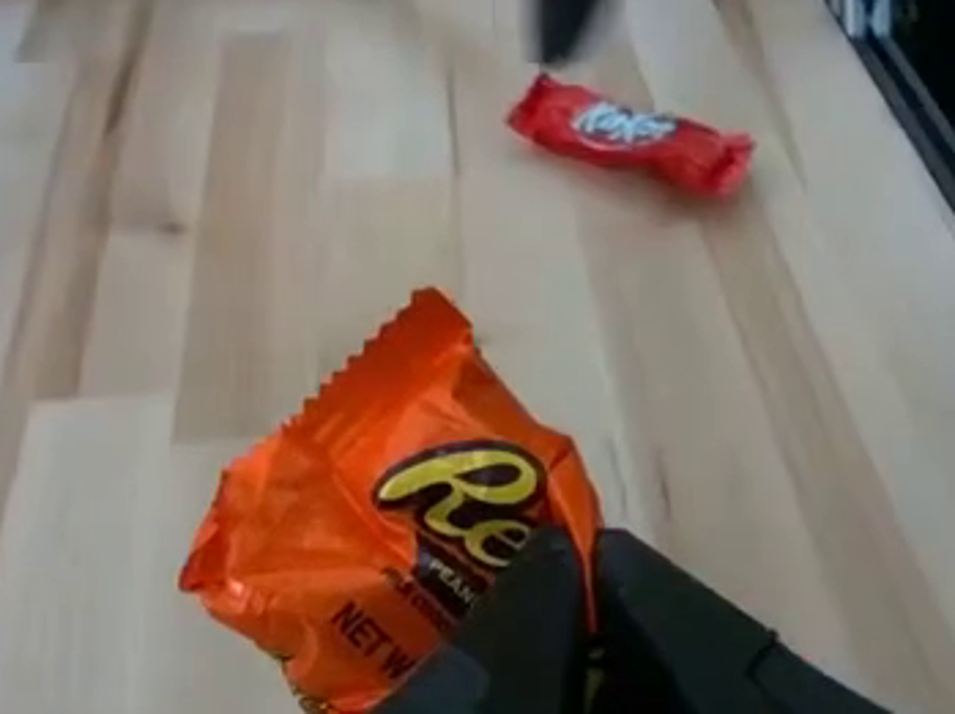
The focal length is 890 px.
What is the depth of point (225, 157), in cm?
33.5
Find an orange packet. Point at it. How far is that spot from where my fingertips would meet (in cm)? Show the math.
Where the fingertips would meet: pixel (585, 565), depth ≈ 11.0 cm
Orange packet: pixel (381, 501), depth ≈ 11.1 cm
Forward = object depth − fingertip depth = 11.1 − 11.0 = 0.1 cm
Right of the fingertips ≈ -2.5 cm
Down from the fingertips ≈ -0.8 cm
Straight-line distance = √(forward² + right² + down²) = √(0.1² + (-2.5)² + (-0.8)²) = 2.6 cm
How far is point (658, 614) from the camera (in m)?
0.08
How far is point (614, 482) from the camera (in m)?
0.25
